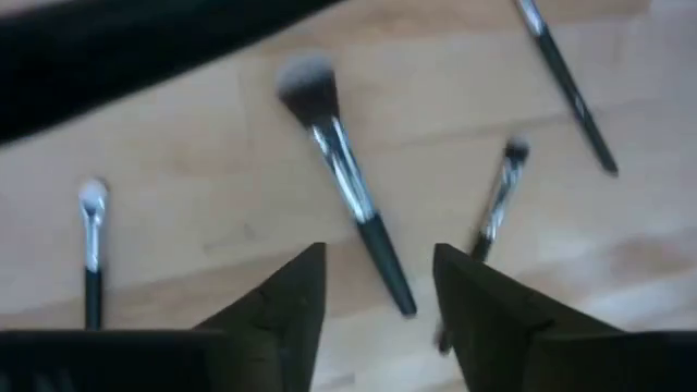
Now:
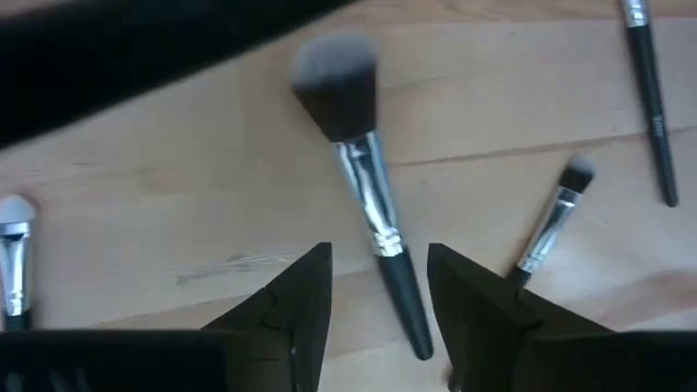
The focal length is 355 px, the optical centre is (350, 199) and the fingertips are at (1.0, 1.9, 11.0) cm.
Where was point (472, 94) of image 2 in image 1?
[413, 90]
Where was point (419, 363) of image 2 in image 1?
[407, 323]
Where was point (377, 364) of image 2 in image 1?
[368, 325]
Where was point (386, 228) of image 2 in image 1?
[358, 199]
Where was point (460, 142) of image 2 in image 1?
[412, 128]
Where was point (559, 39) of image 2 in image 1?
[478, 48]
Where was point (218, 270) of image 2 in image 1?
[233, 238]
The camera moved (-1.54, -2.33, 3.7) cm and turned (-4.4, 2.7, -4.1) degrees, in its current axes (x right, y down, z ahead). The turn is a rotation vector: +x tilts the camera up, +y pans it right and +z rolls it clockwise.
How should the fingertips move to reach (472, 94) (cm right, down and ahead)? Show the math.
Match in image 1: (413, 90)
Lens distortion: small
Corrected for the turn = (413, 90) rotated by (4.4, -2.7, 4.1) degrees = (406, 65)
Disparity in x = 406 − 472 = -66 px
Pixels from centre = 406 − 350 = 56 px
Depth = (focal length × move right − pixels from centre × move ahead) ÷ disparity = (355 × (-1.54) − 56 × 3.7) ÷ (-66) = (-546.7 − 207.2) ÷ (-66) = -753.9 ÷ (-66) = 11.4 cm
Right of the camera = (x − centre x) × depth ÷ focal length = (472 − 350) × 11.4 ÷ 355 = 3.9 cm
Down from the camera = (y − centre y) × depth ÷ focal length = (94 − 199) × 11.4 ÷ 355 = -3.4 cm
Offset = (right, down, depth) − fingertips = (3.9, -3.4, 11.4) − (1.0, 1.9, 11.0) = (2.9, -5.3, 0.4) cm
Between the fingers? no
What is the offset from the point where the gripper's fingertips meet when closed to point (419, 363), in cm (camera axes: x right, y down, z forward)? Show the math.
Match in image 1: (407, 323)
Lens distortion: small
Corrected for the turn = (407, 323) rotated by (4.4, -2.7, 4.1) degrees = (381, 296)
Disparity in y = 296 − 363 = -67 px
Pixels from centre = 296 − 199 = 97 px
Depth = (focal length × move down − pixels from centre × move ahead) ÷ disparity = (355 × (-2.33) − 97 × 3.7) ÷ (-67) = (-827.15 − 358.9) ÷ (-67) = -1186.05 ÷ (-67) = 17.7 cm
Right of the camera = (x − centre x) × depth ÷ focal length = (419 − 350) × 17.7 ÷ 355 = 3.4 cm
Down from the camera = (y − centre y) × depth ÷ focal length = (363 − 199) × 17.7 ÷ 355 = 8.2 cm
Offset = (right, down, depth) − fingertips = (3.4, 8.2, 17.7) − (1.0, 1.9, 11.0) = (2.4, 6.3, 6.7) cm
Between the fingers? no
